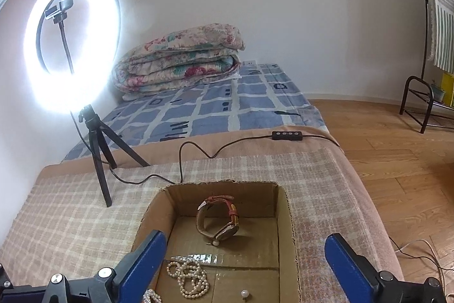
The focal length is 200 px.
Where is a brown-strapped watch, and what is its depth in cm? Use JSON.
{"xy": [230, 229], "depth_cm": 23.6}
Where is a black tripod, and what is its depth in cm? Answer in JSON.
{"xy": [96, 127], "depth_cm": 30.0}
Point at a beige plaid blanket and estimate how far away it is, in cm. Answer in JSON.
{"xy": [334, 195], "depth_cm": 29.1}
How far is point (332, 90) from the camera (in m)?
1.418
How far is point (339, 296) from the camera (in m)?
0.177
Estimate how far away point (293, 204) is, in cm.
29.4
